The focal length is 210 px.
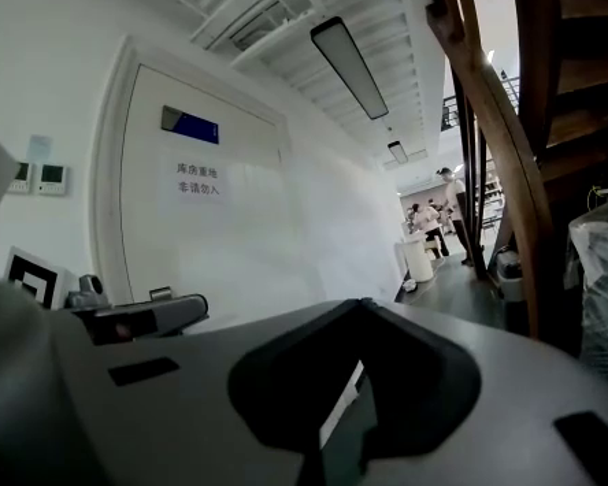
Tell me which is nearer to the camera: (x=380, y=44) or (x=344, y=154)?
(x=380, y=44)

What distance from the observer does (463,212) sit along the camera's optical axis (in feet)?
7.121

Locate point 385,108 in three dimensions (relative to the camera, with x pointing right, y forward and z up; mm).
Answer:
(713, 1556, 1244)

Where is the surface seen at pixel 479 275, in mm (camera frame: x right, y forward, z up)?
(2339, 2223, -574)

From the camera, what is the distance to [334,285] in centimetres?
153.8

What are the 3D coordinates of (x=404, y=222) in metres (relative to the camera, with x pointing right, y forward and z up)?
(2.436, 4.649, 0.447)

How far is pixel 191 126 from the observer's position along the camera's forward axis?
0.811m

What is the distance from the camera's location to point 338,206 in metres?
1.888

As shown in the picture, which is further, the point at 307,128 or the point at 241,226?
the point at 307,128

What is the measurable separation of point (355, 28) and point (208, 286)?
1.779 m

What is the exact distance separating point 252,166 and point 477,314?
2351 mm

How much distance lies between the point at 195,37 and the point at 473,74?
4.756 feet

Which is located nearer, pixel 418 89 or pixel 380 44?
pixel 380 44

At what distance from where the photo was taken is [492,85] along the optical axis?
50.3 cm

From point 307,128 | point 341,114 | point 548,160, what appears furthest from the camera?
point 341,114

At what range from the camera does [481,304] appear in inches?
67.73

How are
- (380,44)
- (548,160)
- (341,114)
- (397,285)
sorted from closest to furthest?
(548,160), (380,44), (341,114), (397,285)

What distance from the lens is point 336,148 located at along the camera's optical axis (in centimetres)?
214.9

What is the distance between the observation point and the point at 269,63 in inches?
50.05

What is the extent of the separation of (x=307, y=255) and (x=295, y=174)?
1.828 ft

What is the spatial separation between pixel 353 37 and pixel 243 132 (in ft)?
3.621

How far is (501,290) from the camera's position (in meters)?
0.997

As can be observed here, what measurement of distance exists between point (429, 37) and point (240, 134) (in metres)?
1.491
